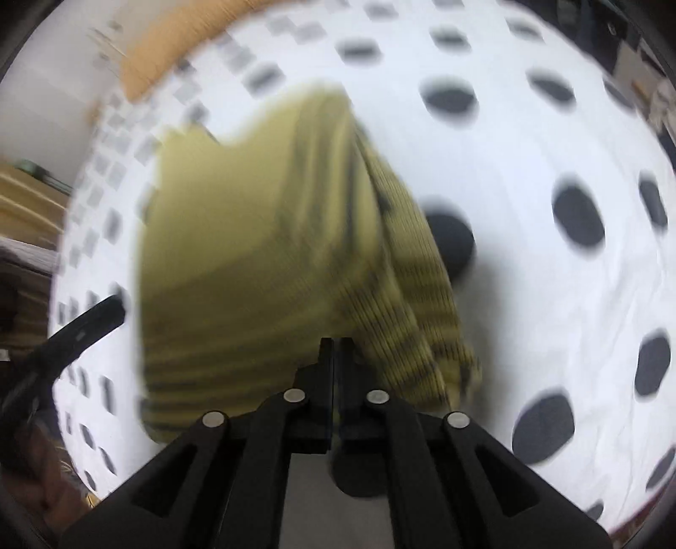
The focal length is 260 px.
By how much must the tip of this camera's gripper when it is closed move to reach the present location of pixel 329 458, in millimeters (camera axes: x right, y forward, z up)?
(-4, 41, -106)

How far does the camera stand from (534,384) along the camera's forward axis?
13.9cm

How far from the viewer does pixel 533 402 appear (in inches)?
5.36

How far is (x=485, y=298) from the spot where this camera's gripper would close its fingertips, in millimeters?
117

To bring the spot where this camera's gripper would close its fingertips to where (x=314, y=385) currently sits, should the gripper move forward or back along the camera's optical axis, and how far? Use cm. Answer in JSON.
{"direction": "back", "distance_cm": 4.1}

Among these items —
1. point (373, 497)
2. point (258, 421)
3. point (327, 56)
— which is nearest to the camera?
point (258, 421)

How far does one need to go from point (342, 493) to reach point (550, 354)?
200mm

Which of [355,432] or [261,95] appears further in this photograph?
[261,95]

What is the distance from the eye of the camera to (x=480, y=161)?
0.188 meters

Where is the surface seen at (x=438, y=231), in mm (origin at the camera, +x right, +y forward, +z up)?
(80, 186, 36)

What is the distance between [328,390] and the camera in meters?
0.086

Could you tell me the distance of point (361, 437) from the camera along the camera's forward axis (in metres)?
0.065

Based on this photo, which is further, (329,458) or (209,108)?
(209,108)

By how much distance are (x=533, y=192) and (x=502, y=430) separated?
197 millimetres

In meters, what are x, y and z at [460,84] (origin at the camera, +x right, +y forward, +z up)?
(0.147, 0.211, 0.225)

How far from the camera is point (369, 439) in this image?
2.53 inches

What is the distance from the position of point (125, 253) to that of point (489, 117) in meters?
0.520

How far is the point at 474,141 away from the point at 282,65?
32.9 centimetres

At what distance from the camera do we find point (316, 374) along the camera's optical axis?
9.5 centimetres

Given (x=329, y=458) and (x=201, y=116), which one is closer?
(x=329, y=458)

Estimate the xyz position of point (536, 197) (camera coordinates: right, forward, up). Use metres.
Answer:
(0.176, 0.166, 0.071)

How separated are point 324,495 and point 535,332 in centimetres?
21.5

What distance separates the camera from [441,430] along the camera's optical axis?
0.065 m

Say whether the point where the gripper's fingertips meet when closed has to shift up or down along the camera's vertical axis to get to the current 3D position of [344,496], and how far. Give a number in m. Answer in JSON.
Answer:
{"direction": "down", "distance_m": 0.145}

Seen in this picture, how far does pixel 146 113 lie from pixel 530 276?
0.922 meters

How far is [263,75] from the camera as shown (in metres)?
0.315

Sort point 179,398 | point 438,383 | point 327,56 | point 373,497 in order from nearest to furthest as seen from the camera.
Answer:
point 438,383 < point 373,497 < point 179,398 < point 327,56
